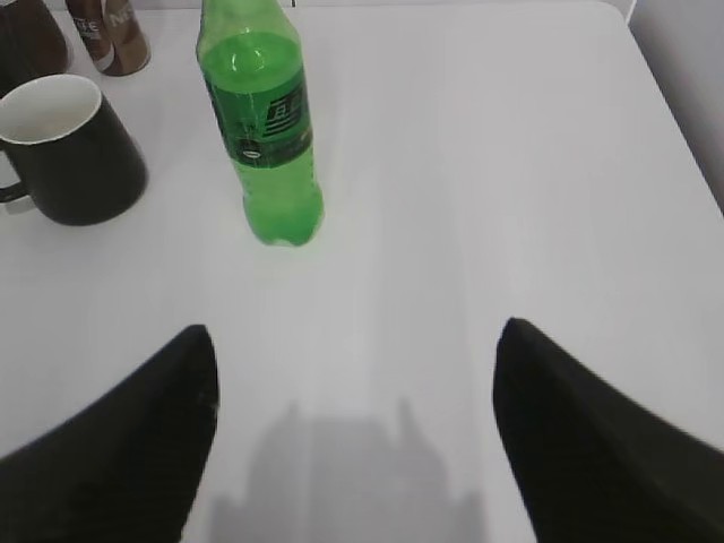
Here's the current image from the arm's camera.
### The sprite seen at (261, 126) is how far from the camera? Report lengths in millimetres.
330 mm

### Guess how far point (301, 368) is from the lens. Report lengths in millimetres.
361 mm

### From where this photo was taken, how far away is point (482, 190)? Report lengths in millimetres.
445 mm

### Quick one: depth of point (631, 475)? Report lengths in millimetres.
67 mm

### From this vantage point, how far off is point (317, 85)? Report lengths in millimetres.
534 mm

